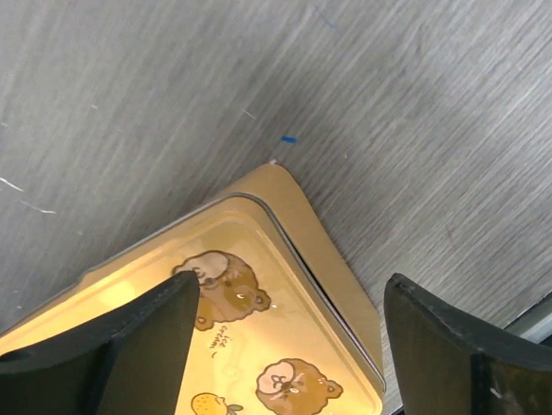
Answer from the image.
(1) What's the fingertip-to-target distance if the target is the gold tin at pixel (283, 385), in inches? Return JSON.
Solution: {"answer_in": 2.2}
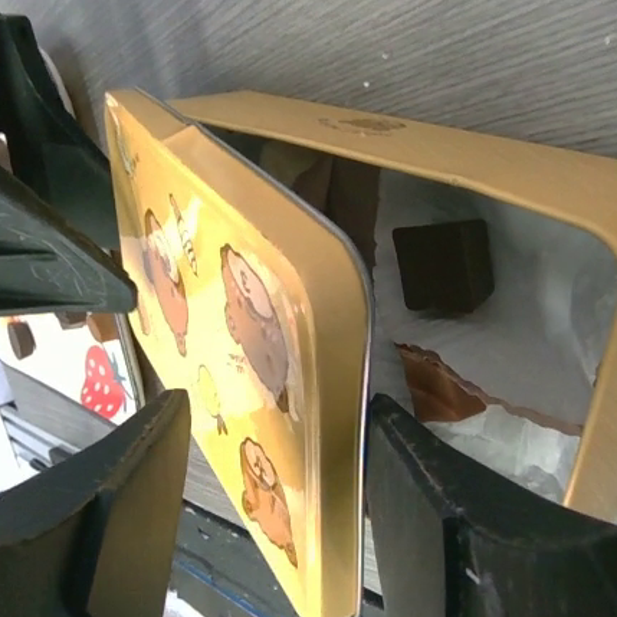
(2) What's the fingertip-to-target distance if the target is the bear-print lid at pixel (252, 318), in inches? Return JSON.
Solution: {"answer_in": 0.9}
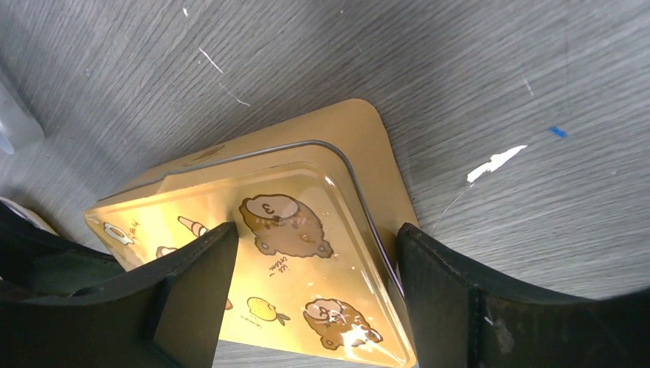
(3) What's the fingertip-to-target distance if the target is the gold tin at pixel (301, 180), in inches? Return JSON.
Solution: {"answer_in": 1.6}
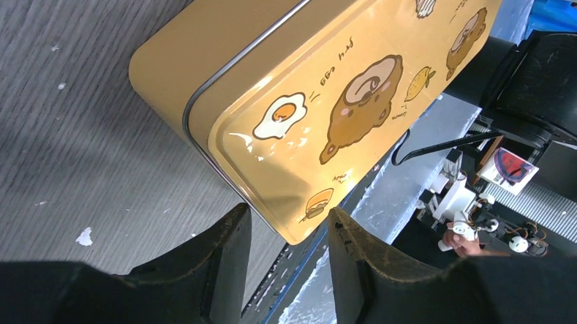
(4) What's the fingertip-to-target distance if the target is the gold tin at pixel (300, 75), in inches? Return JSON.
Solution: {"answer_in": 2.8}
